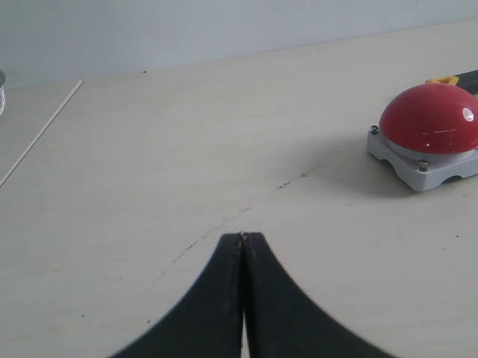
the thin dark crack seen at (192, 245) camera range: 33.0 cm
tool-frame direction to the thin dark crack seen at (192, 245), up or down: down
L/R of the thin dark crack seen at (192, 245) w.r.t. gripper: left
